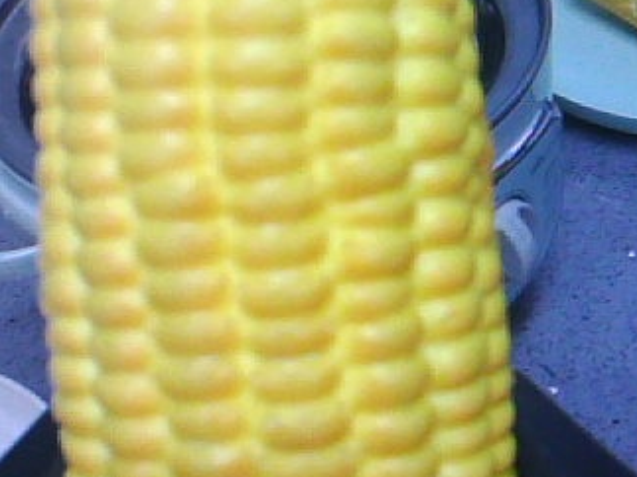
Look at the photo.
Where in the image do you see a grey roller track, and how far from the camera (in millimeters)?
This photo doesn't show any grey roller track.
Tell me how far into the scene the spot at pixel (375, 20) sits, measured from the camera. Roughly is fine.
88 mm
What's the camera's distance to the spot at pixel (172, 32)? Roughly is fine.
86 mm
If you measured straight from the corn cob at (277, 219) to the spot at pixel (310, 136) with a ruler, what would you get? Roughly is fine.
8 mm
